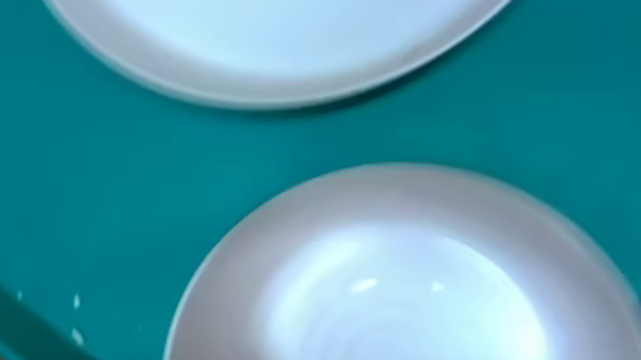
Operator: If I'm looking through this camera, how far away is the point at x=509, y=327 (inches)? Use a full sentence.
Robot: Looking through the camera, the point at x=509, y=327 is about 7.9 inches away.
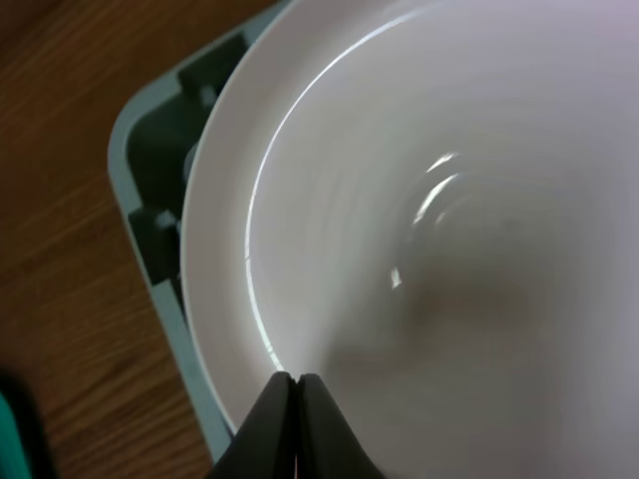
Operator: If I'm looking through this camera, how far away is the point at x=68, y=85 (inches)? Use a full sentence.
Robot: Looking through the camera, the point at x=68, y=85 is about 11.5 inches away.
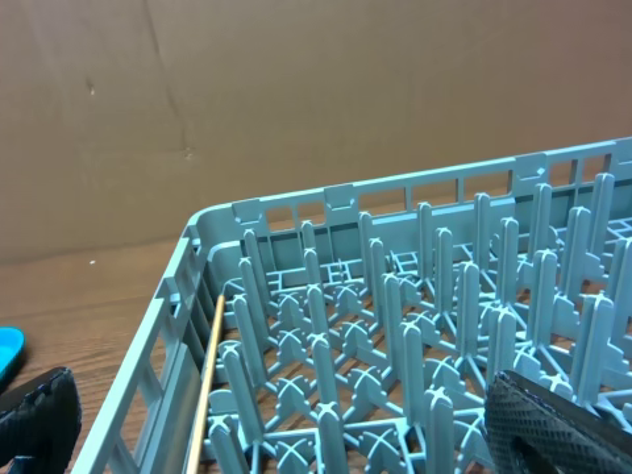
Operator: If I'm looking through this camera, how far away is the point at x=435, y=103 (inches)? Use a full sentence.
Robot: Looking through the camera, the point at x=435, y=103 is about 22.9 inches away.
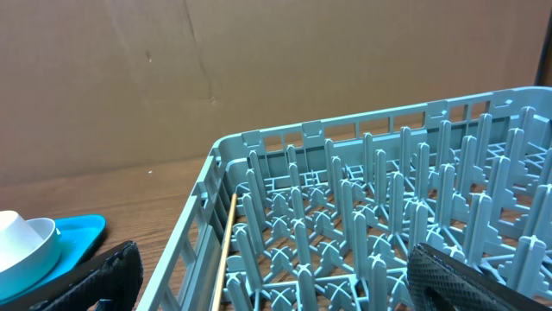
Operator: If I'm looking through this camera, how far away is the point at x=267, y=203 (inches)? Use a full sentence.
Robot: Looking through the camera, the point at x=267, y=203 is about 16.6 inches away.
